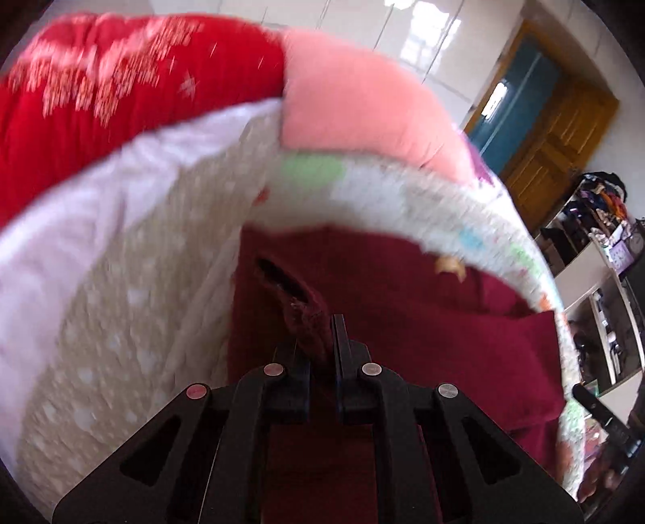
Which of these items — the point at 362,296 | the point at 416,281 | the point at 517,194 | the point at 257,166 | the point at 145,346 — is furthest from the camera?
the point at 517,194

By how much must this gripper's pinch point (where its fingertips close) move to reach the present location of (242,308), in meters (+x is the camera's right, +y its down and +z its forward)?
(-0.046, -0.008, 0.014)

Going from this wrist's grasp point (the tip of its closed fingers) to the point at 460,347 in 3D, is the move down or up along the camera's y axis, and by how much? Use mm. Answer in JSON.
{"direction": "down", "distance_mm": 33}

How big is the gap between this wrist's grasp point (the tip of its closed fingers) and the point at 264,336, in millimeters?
32

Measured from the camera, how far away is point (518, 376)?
17.4 centimetres

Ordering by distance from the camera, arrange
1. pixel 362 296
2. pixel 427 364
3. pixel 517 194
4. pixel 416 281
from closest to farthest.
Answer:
pixel 427 364 → pixel 362 296 → pixel 416 281 → pixel 517 194

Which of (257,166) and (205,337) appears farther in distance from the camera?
(257,166)

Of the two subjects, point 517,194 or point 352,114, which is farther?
point 517,194

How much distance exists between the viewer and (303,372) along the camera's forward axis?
0.08 metres

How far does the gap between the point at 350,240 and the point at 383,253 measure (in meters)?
0.03

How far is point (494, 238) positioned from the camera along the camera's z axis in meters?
0.36

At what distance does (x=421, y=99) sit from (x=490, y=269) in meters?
0.30

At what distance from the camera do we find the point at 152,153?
233 mm

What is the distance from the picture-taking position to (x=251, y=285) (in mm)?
152

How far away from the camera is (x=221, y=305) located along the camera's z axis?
165 mm

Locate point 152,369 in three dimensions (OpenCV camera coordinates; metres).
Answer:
(-0.103, 0.065, 0.118)

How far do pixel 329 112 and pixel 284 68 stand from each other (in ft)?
0.76

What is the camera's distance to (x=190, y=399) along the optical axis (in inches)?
2.38

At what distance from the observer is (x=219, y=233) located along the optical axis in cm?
20.1

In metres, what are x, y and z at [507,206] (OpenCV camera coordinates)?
(0.528, -0.163, 0.534)

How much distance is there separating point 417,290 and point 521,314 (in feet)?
0.64

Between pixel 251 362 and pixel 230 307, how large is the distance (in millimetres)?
53

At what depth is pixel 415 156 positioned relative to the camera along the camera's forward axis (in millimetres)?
384

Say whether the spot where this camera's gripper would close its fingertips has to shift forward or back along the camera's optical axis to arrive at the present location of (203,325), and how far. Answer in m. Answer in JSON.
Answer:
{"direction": "forward", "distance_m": 0.021}

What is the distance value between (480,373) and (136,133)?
0.46 m

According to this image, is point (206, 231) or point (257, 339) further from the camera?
point (206, 231)

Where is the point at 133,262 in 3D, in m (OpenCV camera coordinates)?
(-0.142, -0.001, 0.151)
